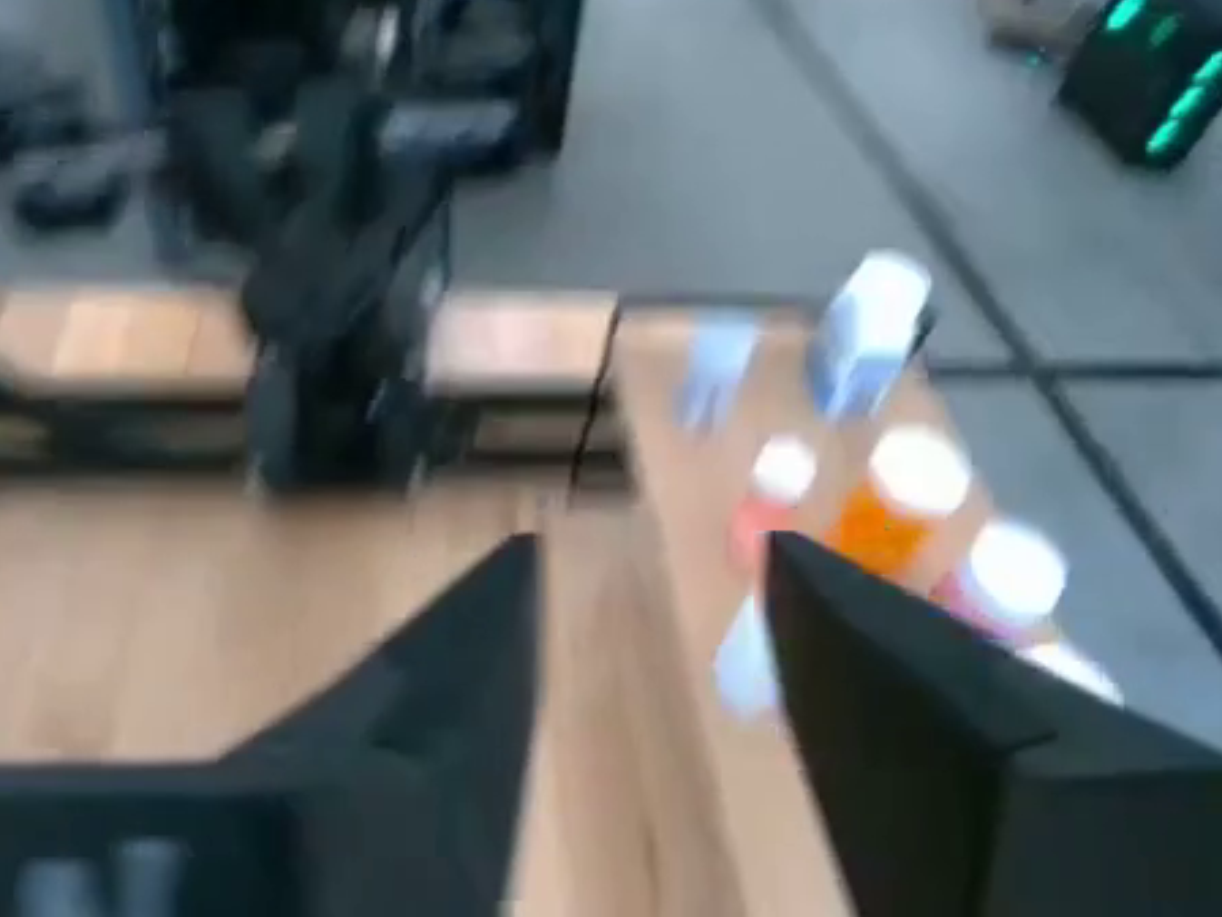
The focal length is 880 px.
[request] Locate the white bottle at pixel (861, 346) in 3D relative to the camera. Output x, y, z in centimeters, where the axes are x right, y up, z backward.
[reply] (15.0, 4.2, -46.7)
